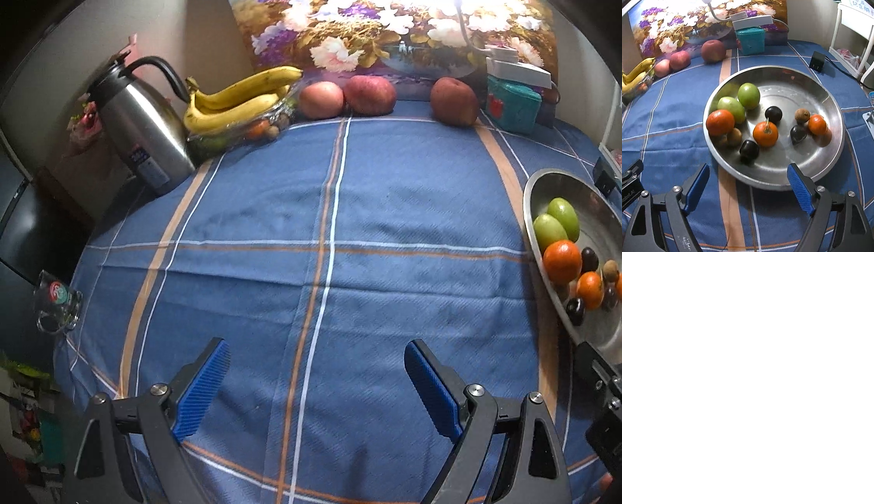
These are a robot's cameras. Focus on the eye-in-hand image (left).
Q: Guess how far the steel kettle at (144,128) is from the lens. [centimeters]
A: It's roughly 24.3 centimeters from the lens.
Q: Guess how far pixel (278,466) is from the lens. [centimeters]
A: It's roughly 13.2 centimeters from the lens.
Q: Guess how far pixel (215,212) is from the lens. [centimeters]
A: It's roughly 26.9 centimeters from the lens.
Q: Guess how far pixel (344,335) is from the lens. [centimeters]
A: It's roughly 16.9 centimeters from the lens.
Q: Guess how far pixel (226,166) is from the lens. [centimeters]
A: It's roughly 31.5 centimeters from the lens.
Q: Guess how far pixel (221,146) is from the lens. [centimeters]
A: It's roughly 32.7 centimeters from the lens.
